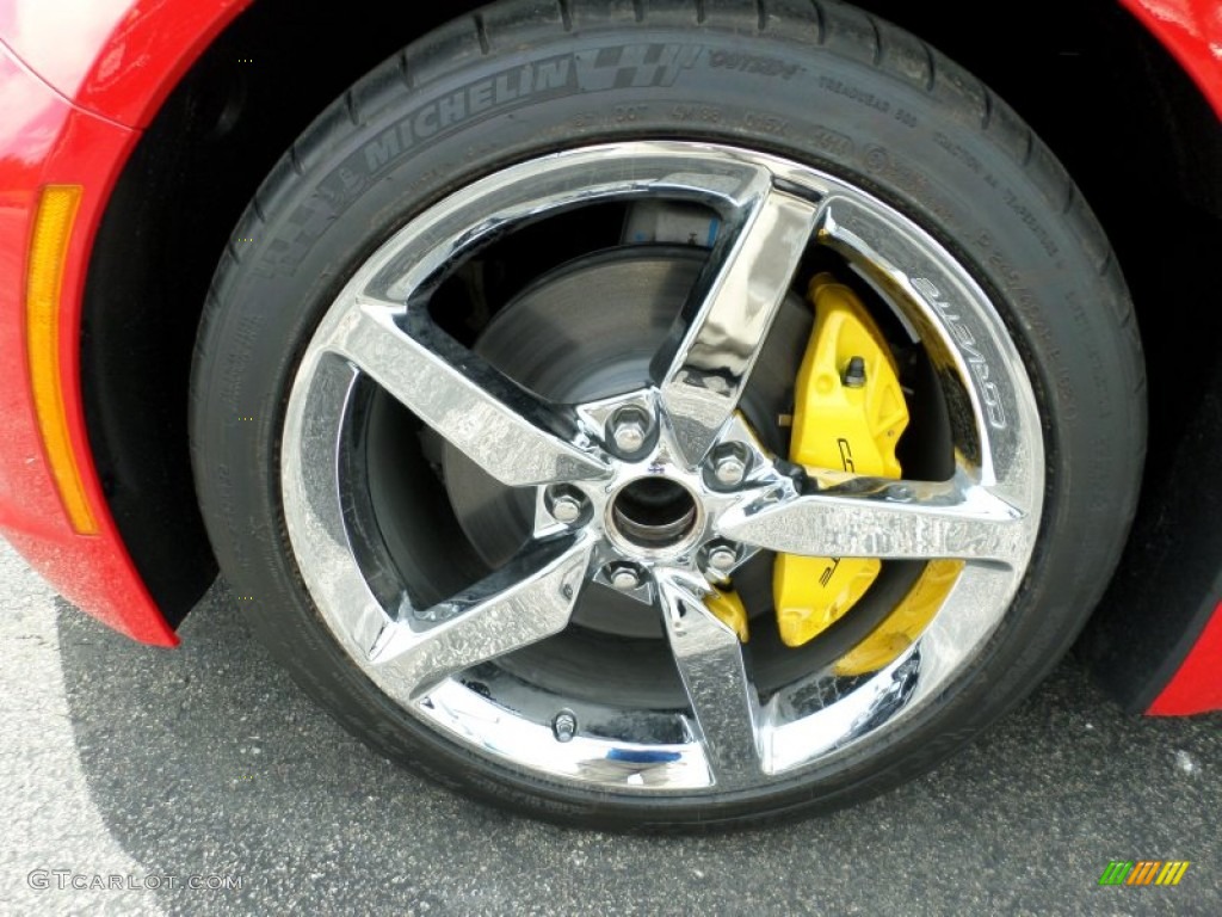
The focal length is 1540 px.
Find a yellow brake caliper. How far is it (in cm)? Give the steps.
Pixel: (850, 443)
Edge pixels: (827, 274), (861, 674)
Apparent size = sqrt((861 - 827)^2 + (674 - 274)^2) = 401 px
Real size ≈ 26.4 cm
Distance = focal length * real size / apparent size = 1540 * 26.4 / 401 = 101.4 cm
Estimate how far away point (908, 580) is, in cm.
108.9
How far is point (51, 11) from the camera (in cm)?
85.9
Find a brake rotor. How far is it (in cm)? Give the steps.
Pixel: (597, 363)
Edge pixels: (494, 565), (689, 250)
Apparent size = sqrt((689 - 494)^2 + (565 - 250)^2) = 370 px
Real size ≈ 25.4 cm
Distance = focal length * real size / apparent size = 1540 * 25.4 / 370 = 105.7 cm
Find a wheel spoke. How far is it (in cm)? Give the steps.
Pixel: (884, 522)
Edge pixels: (721, 519), (1029, 524)
Apparent size = sqrt((1029 - 721)^2 + (524 - 519)^2) = 308 px
Real size ≈ 19.7 cm
Distance = focal length * real size / apparent size = 1540 * 19.7 / 308 = 98.5 cm
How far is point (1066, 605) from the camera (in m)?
1.008
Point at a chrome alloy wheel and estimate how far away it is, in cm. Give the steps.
Pixel: (660, 478)
Edge pixels: (288, 515), (1038, 448)
Apparent size = sqrt((1038 - 288)^2 + (515 - 448)^2) = 753 px
Real size ≈ 48.3 cm
Distance = focal length * real size / apparent size = 1540 * 48.3 / 753 = 98.8 cm
